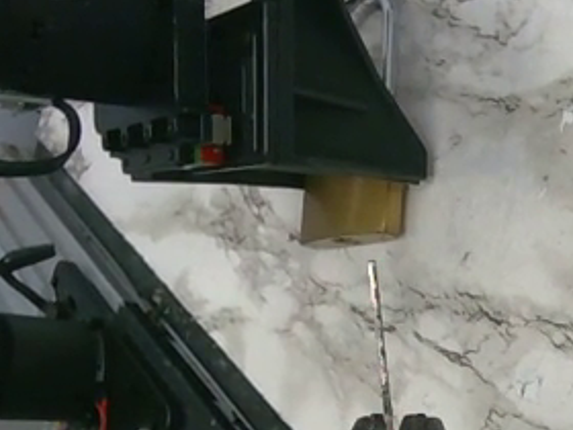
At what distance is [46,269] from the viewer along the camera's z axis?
61.6 cm

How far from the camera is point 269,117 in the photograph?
258mm

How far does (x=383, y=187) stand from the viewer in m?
0.33

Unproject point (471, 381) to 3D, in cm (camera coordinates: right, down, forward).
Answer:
(6.7, 6.1, 28.5)

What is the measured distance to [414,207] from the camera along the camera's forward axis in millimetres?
327

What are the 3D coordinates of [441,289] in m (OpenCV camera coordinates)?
(0.060, 0.029, 0.307)

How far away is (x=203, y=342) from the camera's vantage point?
0.45 metres

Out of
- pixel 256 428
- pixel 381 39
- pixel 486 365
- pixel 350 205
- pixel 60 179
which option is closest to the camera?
pixel 486 365

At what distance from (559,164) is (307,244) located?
5.11 inches

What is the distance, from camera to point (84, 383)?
0.49 metres

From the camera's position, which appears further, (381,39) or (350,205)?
(381,39)

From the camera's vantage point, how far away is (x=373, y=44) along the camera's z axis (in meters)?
0.37

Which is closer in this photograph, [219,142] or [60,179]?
[219,142]

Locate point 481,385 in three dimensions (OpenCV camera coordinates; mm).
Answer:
(70, 62, 281)

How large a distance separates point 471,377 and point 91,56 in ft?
0.54

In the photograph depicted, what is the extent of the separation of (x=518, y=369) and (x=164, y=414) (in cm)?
23.7

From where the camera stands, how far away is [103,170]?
22.86 inches

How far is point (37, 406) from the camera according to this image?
1.580 feet

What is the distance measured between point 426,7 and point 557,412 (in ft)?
0.59

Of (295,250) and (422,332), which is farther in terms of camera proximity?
(295,250)

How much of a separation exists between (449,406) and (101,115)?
0.17m

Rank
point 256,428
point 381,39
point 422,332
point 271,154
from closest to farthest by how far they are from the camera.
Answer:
point 271,154, point 422,332, point 381,39, point 256,428

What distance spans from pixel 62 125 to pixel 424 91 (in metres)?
0.39
